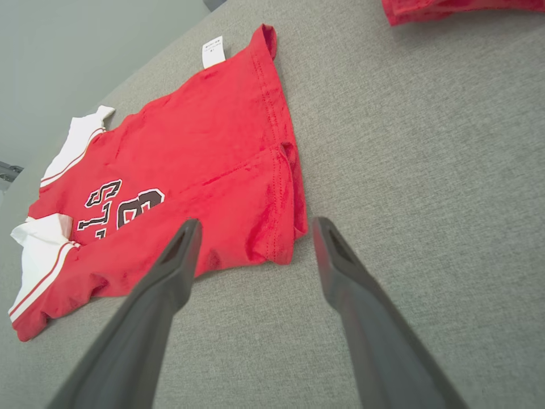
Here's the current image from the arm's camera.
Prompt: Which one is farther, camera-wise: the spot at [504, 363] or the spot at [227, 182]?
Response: the spot at [227, 182]

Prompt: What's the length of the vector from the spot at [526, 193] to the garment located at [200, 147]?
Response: approximately 9.4in

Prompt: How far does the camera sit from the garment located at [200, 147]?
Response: approximately 10.4in

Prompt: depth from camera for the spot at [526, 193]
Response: approximately 6.6in

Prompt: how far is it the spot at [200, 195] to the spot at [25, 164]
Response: approximately 45.8in

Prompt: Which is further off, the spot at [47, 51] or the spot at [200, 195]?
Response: the spot at [47, 51]

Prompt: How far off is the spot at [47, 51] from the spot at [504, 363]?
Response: approximately 39.7in

